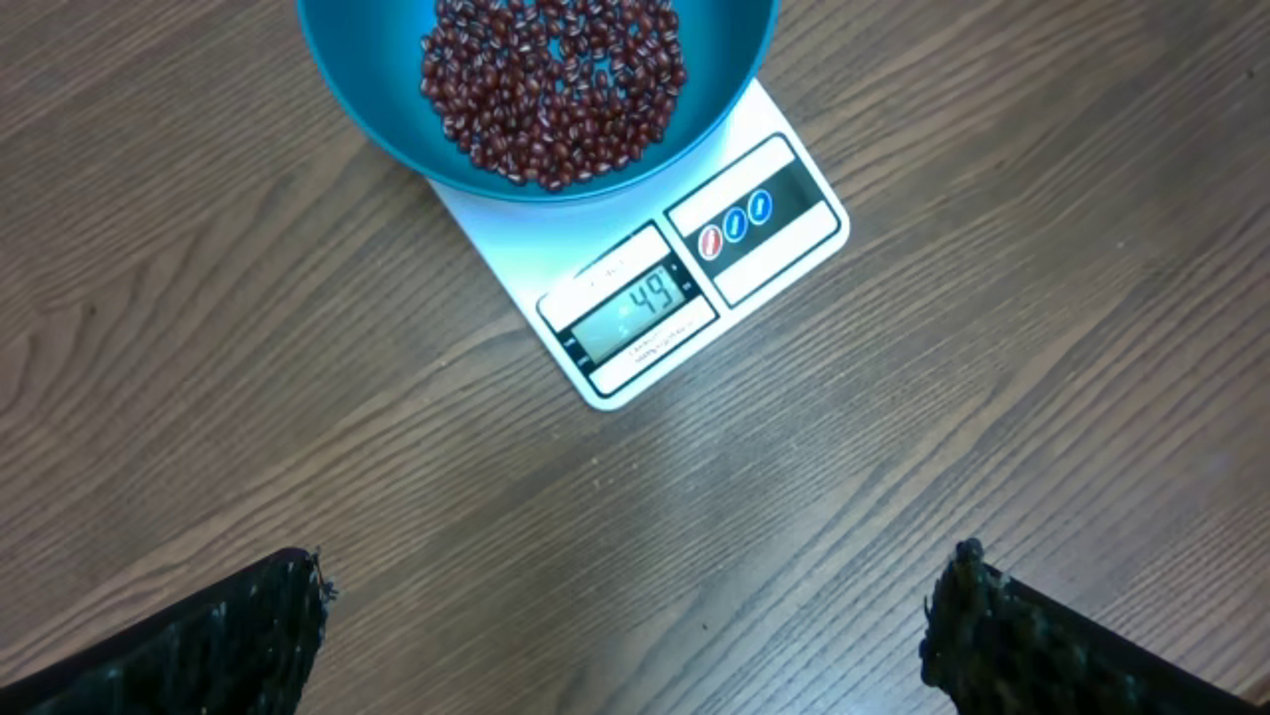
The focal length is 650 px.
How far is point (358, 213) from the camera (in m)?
0.318
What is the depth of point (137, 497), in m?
0.310
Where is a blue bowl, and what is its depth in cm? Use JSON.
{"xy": [364, 32], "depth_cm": 25.0}
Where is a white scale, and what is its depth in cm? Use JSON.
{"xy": [637, 269], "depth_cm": 30.0}
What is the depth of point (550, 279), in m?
0.297
